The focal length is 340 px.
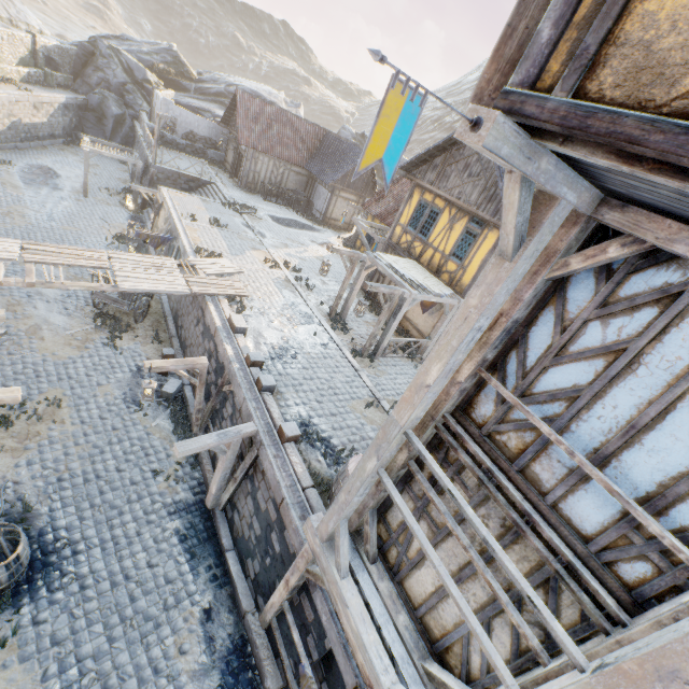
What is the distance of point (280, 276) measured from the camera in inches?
635

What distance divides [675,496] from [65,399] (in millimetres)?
13736

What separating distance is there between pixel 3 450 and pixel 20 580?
3.47 m

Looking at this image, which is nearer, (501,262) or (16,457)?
(501,262)

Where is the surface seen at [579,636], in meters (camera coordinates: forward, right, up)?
(3.51, 2.40, -2.98)

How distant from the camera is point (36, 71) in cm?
2733

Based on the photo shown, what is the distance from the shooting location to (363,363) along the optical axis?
12.7 meters

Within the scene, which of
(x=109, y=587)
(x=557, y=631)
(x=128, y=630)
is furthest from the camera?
(x=109, y=587)

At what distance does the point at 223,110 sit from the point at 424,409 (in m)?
44.7

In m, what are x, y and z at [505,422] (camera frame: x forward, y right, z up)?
(4.20, 1.96, -0.95)

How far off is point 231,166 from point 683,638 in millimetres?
31756

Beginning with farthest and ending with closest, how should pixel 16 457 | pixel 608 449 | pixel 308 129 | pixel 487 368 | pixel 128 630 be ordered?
pixel 308 129 > pixel 16 457 > pixel 128 630 > pixel 487 368 > pixel 608 449

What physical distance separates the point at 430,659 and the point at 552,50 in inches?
266

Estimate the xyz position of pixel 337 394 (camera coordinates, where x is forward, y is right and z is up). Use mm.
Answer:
(10625, -216, -1544)

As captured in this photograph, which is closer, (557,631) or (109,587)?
(557,631)

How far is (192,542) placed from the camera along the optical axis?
8758mm

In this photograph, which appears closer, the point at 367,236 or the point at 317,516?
the point at 317,516

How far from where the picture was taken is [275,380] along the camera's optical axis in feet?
32.9

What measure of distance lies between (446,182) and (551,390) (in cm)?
1275

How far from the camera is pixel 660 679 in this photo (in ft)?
7.61

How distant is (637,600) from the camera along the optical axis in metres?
3.15

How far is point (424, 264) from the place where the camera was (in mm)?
15320

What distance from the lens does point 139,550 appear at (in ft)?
26.9
